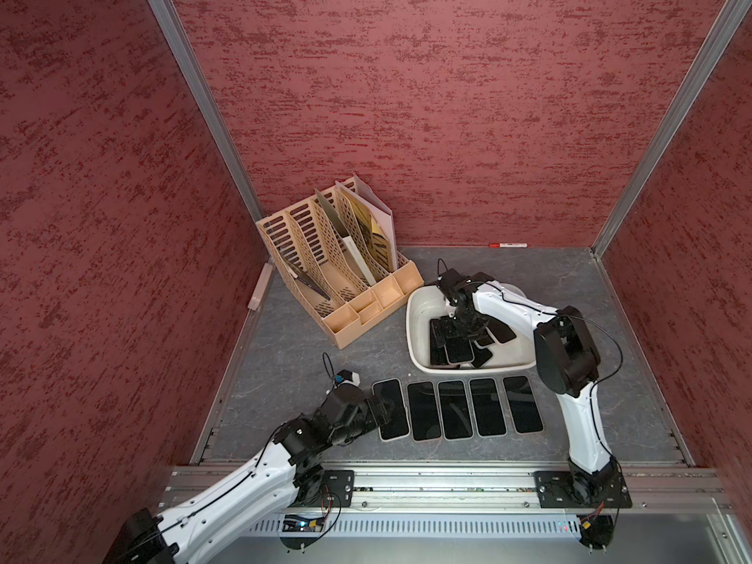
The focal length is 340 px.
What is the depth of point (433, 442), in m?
0.819
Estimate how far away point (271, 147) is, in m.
0.973
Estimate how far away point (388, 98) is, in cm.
86.5
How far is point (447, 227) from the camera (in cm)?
120.7
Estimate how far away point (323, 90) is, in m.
0.851
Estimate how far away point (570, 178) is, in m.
1.051
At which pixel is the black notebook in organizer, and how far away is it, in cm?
(303, 276), 112.5 cm
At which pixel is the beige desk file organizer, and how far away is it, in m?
(328, 243), 1.074 m
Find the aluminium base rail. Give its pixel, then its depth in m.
(383, 502), 0.748 m
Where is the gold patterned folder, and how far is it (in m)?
(379, 231), 0.924 m
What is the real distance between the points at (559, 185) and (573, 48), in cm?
38.4
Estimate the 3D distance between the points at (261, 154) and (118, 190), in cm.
42.2
